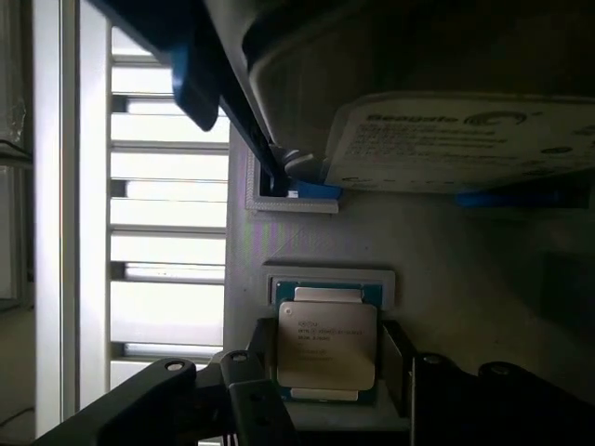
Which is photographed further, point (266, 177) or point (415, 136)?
point (266, 177)

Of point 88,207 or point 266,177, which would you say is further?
point 88,207

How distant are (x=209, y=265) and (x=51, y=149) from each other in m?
0.09

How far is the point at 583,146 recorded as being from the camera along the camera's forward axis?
6.4cm

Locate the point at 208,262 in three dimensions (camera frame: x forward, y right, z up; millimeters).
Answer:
(176, -42, -17)

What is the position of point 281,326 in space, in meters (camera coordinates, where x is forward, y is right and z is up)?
(0.152, -0.006, -0.041)

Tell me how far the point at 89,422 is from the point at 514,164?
4.29 inches

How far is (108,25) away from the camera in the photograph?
0.563 ft

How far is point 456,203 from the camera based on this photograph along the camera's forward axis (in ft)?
0.53

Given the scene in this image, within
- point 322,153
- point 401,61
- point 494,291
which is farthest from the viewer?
point 494,291

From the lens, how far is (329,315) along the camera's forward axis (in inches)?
5.98

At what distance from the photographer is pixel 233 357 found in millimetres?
109

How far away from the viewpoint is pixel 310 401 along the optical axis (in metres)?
0.16

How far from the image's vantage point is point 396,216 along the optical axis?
16.3cm

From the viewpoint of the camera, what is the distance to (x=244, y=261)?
16.6 centimetres

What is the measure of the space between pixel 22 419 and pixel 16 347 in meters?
0.21
